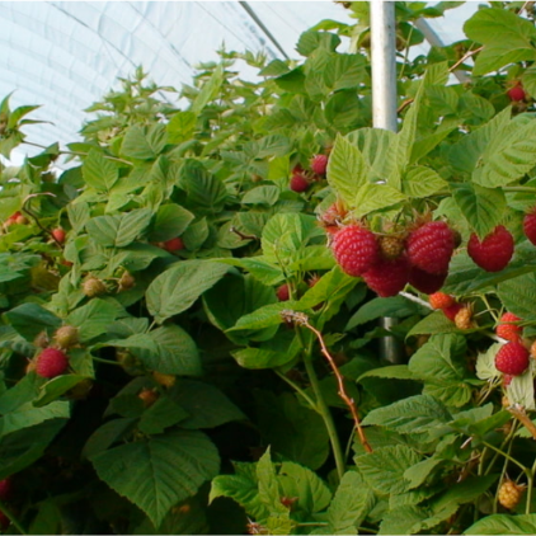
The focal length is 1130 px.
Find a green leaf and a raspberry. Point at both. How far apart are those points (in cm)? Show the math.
Green leaf: at (159, 470), depth ≈ 70.6 cm
Raspberry: at (431, 247), depth ≈ 51.2 cm
Difference across the image ≈ 20.6 cm
Depth difference = 70.6 - 51.2 = 19.4 cm
Straight-line distance = √(difference across the image² + depth difference²) = √(20.6² + 19.4²) = 28.3 cm
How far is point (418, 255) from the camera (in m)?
0.512
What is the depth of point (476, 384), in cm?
69.1
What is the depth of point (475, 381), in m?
0.689
